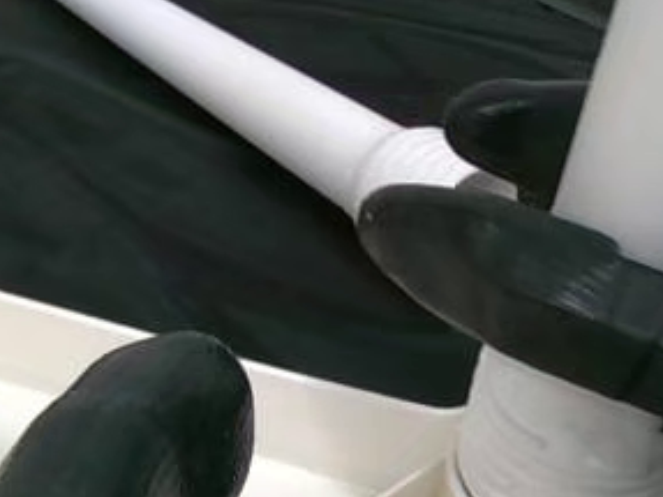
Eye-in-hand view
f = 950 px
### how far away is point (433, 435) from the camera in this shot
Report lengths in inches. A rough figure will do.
approximately 9 in

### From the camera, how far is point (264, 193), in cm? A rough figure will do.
approximately 38 cm

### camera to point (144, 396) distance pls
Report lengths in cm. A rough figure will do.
approximately 8 cm

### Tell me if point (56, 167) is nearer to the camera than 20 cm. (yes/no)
no

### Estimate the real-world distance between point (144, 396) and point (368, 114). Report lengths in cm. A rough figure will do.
approximately 29 cm

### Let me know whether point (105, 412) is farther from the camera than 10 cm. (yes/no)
no

